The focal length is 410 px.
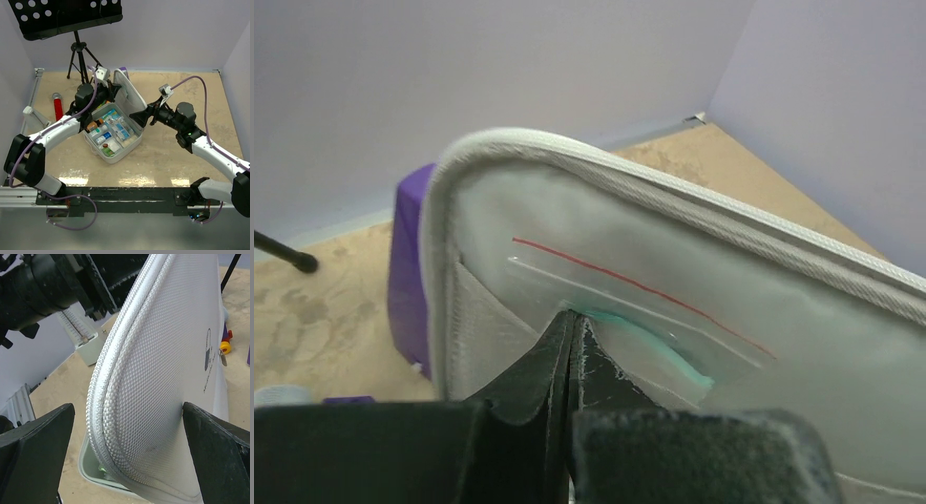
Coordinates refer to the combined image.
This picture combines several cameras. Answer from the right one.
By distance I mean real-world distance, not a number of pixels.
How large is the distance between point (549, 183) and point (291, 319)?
0.377 m

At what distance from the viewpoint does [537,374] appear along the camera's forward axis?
0.090 m

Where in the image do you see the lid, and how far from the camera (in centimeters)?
[408,262], 27.9 centimeters

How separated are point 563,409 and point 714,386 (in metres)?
0.107

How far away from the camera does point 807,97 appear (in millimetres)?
658

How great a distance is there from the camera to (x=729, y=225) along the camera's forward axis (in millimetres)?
119

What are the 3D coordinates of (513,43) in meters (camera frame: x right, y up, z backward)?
(-0.094, 0.240, -0.460)

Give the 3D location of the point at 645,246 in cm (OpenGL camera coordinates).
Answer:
(1.6, 0.3, -13.2)

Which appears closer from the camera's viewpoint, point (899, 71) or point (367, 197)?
point (367, 197)

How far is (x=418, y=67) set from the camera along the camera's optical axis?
1.357 ft

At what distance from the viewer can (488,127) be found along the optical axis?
51.7 centimetres

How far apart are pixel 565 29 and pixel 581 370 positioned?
1.628ft

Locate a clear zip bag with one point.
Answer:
[674,325]

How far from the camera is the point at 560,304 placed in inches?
6.15

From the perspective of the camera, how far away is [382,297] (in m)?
0.411

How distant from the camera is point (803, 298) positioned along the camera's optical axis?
0.128m

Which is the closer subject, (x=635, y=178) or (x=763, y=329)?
(x=635, y=178)

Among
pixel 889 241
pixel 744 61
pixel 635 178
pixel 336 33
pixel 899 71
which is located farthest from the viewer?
pixel 744 61

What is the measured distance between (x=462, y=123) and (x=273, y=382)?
0.323 metres
